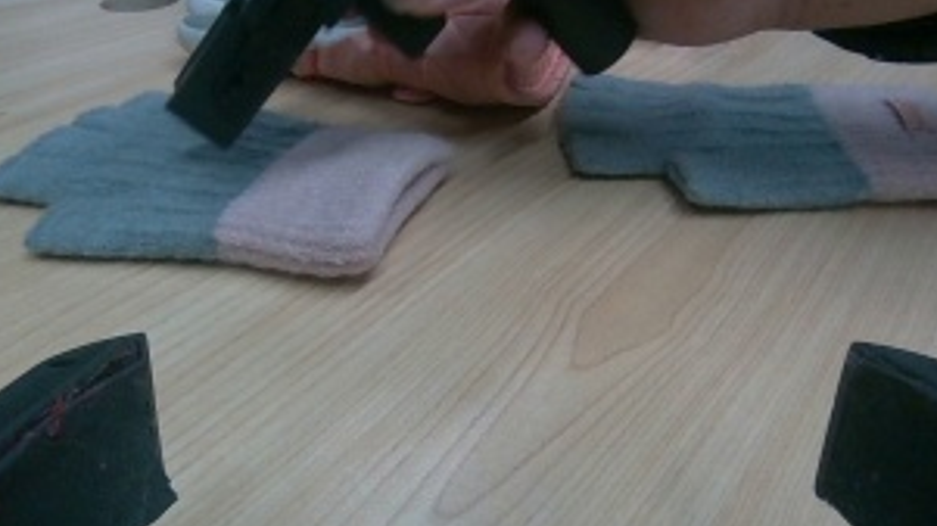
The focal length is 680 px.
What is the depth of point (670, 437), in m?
0.162
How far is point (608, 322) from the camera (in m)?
0.194
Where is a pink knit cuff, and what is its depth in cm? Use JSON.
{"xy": [337, 200], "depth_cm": 21.4}
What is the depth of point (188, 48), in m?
0.333
